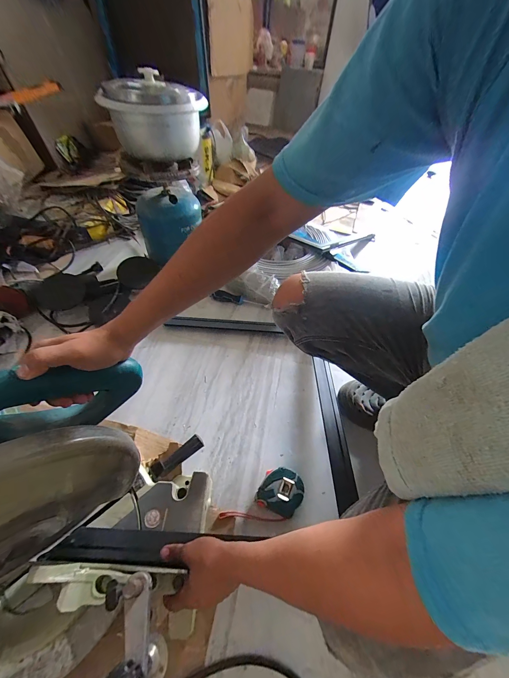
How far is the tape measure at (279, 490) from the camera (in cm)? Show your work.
Edge pixels: (293, 471), (271, 512)
True size ≈ 9.1 cm
Size in the image = √((293 − 271)² + (512 − 471)²) = 47 px
Focal length ≈ 270 px
Depth = focal length × true size ÷ size in the image = 270 × 9.1 ÷ 47 = 52.3 cm
